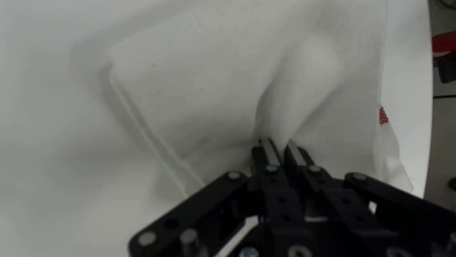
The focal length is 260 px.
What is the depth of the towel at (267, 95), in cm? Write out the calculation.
True span ≈ 16.3 cm
Opposite edges: (119, 99), (378, 93)
Span in the image = sqrt((378 - 119)^2 + (99 - 93)^2) = 259 px
Depth = focal length * true span / span in the image = 260 * 16.3 / 259 = 16.4 cm
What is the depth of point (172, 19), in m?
0.145
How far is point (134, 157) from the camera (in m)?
0.160
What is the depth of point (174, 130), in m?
0.156
